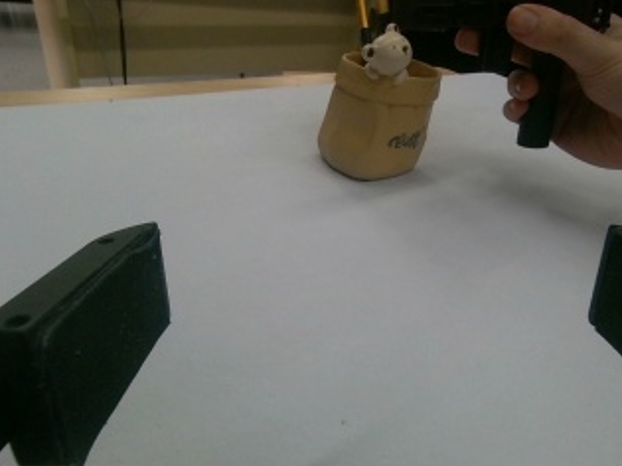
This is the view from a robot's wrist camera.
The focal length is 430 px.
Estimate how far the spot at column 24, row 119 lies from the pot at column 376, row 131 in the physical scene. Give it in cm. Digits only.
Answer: 26.2
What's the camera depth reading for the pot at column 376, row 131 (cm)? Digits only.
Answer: 29.7
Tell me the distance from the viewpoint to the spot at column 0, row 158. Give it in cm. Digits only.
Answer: 27.9
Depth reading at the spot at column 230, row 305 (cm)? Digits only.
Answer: 20.1
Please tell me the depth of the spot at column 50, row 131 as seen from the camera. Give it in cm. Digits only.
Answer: 32.0
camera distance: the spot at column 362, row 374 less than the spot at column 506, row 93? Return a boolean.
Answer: True
